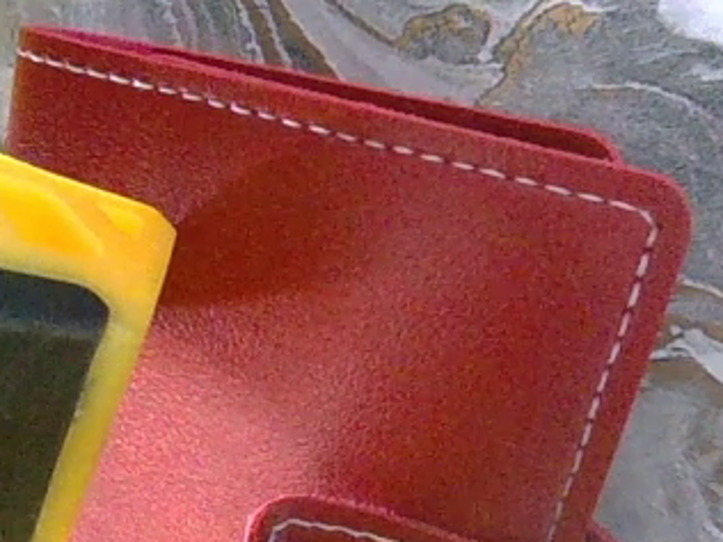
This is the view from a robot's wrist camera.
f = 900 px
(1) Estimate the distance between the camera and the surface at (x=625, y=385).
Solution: roughly 0.089 m
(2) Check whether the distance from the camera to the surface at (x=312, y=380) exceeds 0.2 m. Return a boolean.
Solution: false
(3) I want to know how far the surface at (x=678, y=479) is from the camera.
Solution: roughly 0.104 m
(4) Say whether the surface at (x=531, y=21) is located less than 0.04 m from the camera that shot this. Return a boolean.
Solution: false
